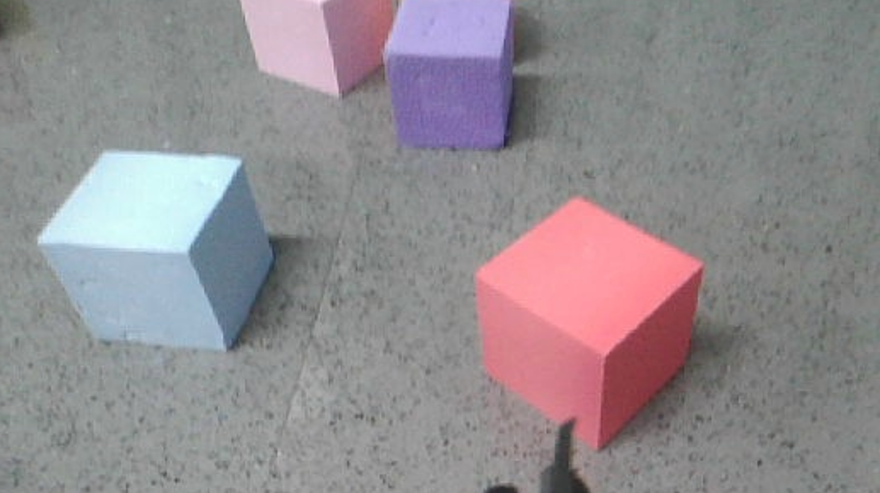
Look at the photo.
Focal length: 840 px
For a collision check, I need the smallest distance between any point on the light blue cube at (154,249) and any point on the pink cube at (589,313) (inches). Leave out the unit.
4.3

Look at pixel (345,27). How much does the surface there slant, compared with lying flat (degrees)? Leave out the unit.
90

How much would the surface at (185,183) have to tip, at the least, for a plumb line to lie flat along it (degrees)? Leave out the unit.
89

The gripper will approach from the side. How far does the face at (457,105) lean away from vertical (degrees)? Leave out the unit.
2

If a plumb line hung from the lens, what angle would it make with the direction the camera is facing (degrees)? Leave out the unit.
48

